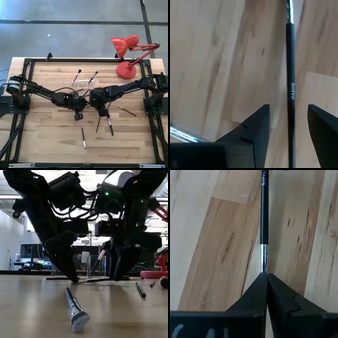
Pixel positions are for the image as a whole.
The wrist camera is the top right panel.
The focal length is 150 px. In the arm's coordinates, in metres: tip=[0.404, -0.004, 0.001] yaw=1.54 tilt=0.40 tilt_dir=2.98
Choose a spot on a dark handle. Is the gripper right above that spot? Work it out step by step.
Dark handle: pixel (290, 70)
Spot straight below the gripper: (289, 108)
Gap right in the image ≈ 0.000 m
Gap up in the image ≈ 0.029 m
Image right, in the arm's axes = (cos(yaw), sin(yaw)) = (cos(1.54), sin(1.54)) = (0.031, 1.000)
Image up, in the arm's axes = (-sin(yaw), cos(yaw)) = (-1.000, 0.031)
Move = gap right * image right + gap up * image up = 0.000 * (0.031, 1.000) + 0.029 * (-1.000, 0.031) = (-0.029, 0.001) m
New position = tip + move = (0.404, -0.004) + (-0.029, 0.001) = (0.375, -0.003) m
Length of the move = sqrt((-0.029)^2 + 0.001^2) = 0.029 m
Lined up (within 0.02 m)? 0.029 >= 0.02, so no
